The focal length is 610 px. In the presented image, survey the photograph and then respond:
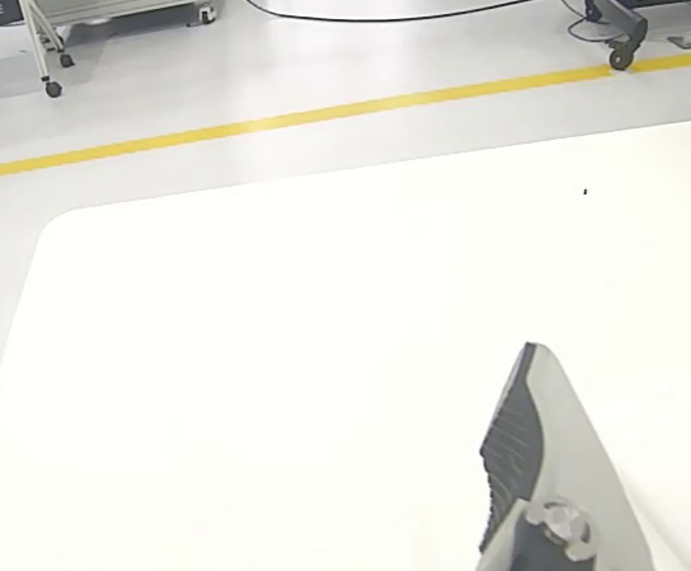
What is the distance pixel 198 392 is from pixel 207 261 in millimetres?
116

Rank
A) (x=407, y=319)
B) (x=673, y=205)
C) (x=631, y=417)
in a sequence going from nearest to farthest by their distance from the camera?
(x=631, y=417) < (x=407, y=319) < (x=673, y=205)

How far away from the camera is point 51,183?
174.6 centimetres

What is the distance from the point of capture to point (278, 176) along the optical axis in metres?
1.841

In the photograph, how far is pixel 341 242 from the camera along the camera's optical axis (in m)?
0.435

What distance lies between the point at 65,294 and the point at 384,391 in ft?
0.763

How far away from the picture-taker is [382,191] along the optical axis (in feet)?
1.566

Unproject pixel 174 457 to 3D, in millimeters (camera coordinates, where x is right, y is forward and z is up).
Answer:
(-90, 313, -92)

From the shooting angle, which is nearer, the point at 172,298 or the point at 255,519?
the point at 255,519

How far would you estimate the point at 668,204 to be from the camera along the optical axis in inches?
17.95

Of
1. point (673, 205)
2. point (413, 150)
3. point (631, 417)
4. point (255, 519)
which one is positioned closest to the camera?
point (255, 519)

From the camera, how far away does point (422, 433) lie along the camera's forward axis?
0.324 metres

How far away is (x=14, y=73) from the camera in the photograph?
2.438m

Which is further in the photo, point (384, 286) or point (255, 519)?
point (384, 286)

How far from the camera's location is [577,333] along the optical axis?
0.372 m

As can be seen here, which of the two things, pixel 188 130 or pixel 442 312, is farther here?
pixel 188 130

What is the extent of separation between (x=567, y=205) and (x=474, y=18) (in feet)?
7.932

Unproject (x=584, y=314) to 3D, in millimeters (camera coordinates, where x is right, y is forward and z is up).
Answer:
(137, 381, -18)

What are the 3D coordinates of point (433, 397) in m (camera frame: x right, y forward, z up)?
(0.047, 0.340, -0.060)

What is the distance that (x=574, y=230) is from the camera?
0.437 m

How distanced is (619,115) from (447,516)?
1980 millimetres

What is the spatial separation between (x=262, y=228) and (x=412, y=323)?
0.140m

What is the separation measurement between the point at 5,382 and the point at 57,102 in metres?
2.204
